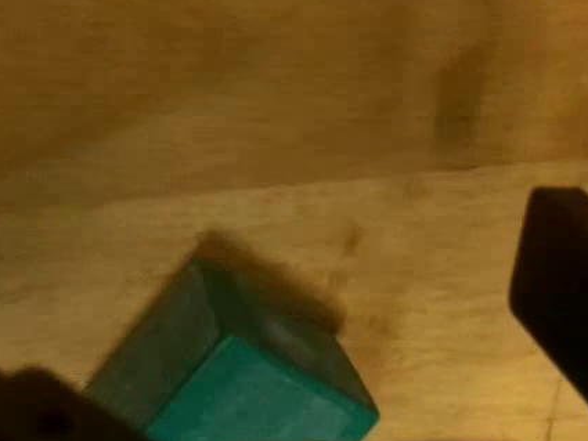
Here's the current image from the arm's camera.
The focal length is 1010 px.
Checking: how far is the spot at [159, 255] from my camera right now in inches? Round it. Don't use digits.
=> Eight inches
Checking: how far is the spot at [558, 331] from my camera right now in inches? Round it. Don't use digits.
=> Six inches
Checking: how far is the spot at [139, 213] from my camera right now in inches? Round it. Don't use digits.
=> Eight inches
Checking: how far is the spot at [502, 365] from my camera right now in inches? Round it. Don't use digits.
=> Nine inches
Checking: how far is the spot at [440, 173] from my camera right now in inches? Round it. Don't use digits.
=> Nine inches
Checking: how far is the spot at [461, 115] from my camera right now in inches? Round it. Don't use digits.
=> Eight inches
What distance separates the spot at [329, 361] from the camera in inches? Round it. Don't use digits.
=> Eight inches
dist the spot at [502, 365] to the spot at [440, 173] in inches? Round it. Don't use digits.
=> Two inches
